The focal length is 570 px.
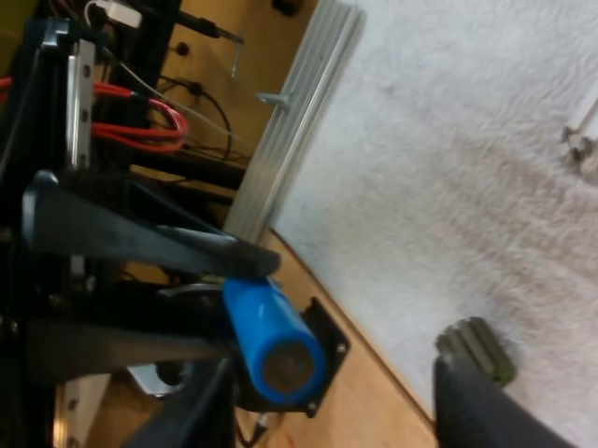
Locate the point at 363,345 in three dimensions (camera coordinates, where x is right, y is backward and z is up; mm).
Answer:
(52, -515, -102)

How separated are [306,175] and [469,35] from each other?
0.770 ft

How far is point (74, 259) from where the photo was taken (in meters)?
0.203

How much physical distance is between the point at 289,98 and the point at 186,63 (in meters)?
2.514

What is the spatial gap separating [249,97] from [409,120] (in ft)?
6.076

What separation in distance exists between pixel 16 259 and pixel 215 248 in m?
0.068

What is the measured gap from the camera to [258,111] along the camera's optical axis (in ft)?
7.180

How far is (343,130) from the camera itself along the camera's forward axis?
23.47 inches

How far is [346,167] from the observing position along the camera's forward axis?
0.582 m

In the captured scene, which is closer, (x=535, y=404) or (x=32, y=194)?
(x=32, y=194)

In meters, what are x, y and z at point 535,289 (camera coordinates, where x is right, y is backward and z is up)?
(0.154, -0.385, -0.038)

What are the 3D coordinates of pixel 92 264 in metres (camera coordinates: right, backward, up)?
(-0.080, -0.214, -0.012)

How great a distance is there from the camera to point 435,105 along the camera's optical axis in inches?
19.39

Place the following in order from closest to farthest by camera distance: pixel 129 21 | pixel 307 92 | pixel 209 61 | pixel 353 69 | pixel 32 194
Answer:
pixel 32 194, pixel 353 69, pixel 307 92, pixel 129 21, pixel 209 61

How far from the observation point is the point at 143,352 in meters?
0.184

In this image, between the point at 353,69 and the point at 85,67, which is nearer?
the point at 85,67

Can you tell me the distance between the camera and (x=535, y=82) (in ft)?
1.362

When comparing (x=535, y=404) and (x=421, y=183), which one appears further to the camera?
(x=421, y=183)

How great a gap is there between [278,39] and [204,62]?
0.762 m

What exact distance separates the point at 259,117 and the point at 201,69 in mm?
799

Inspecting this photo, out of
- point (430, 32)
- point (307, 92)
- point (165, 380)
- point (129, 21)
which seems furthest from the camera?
point (129, 21)

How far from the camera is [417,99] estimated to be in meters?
0.514

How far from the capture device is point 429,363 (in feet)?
1.467
